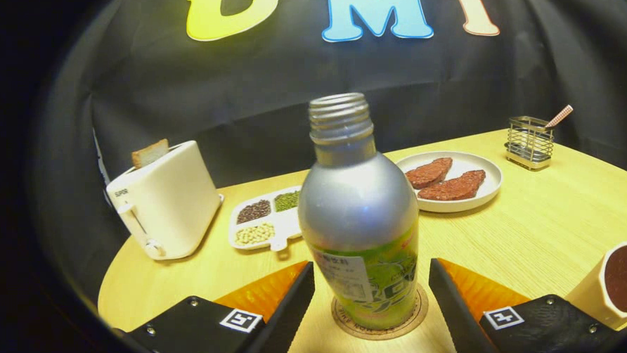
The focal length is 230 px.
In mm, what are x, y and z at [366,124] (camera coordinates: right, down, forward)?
(22, -26, 95)

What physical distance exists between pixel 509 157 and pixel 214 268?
58.1cm

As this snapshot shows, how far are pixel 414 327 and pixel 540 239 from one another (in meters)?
0.198

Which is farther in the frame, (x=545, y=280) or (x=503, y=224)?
(x=503, y=224)

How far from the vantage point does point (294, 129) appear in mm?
570

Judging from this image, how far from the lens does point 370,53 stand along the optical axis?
50.9 centimetres

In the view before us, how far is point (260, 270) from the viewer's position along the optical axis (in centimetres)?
26.3

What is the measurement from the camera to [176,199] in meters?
0.295

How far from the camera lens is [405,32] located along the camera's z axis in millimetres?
486

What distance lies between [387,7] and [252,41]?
38.1 centimetres

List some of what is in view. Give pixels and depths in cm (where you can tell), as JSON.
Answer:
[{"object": "plate", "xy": [477, 199], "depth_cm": 24.5}, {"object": "cup", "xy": [619, 285]}, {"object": "toaster", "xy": [162, 203]}, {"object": "round coaster", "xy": [375, 334], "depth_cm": 14.7}, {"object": "wire holder", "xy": [530, 141]}, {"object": "bottle", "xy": [359, 221], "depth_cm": 9.1}]

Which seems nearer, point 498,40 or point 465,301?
point 465,301

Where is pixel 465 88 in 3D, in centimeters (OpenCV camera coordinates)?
(45.4, -32.4, 55.2)

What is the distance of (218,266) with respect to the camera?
0.928ft

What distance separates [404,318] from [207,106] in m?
0.620

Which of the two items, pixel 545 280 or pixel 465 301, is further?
pixel 545 280

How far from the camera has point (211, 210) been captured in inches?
15.50

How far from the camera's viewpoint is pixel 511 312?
1.99 inches
